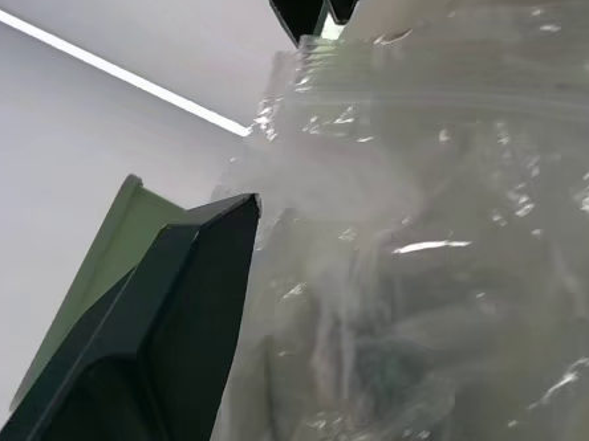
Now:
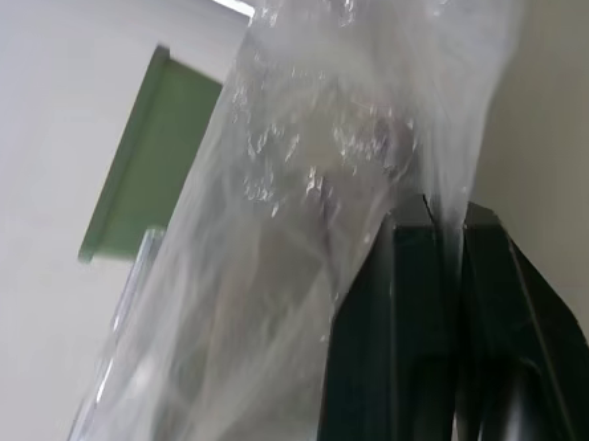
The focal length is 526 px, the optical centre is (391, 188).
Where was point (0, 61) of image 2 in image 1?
out of view
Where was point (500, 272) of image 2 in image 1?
on the gripper
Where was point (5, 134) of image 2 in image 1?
out of view
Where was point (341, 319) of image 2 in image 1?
on the gripper
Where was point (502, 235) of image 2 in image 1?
on the gripper
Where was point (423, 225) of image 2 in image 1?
on the gripper
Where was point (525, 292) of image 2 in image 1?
on the gripper
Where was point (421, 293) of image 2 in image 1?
on the gripper
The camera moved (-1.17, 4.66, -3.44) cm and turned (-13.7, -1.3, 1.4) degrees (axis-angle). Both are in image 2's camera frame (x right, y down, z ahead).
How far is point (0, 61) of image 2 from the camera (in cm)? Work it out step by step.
Match in image 1: out of view, so can't triangulate
Estimated depth ≈ 85.3 cm
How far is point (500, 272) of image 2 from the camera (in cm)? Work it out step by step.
Match in image 1: it moves with the camera, so can't triangulate
Estimated depth ≈ 7.0 cm
